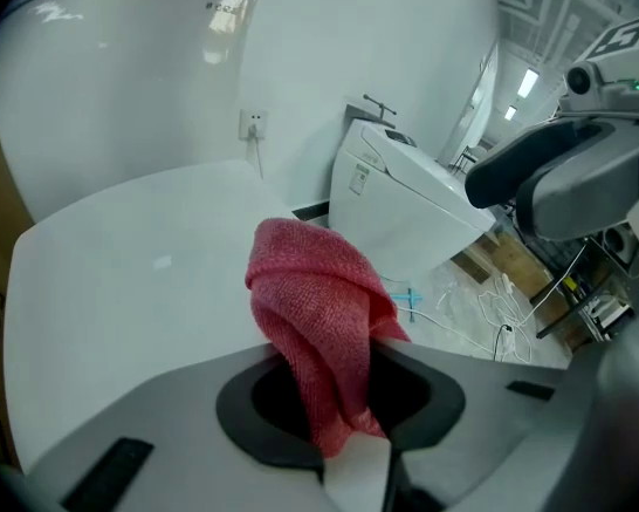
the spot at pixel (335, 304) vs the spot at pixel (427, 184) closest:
The spot at pixel (335, 304).
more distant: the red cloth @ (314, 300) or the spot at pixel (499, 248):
The spot at pixel (499, 248).
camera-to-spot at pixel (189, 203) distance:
0.176 m.
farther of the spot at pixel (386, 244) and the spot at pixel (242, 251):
The spot at pixel (386, 244).
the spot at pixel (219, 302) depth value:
0.133 m.
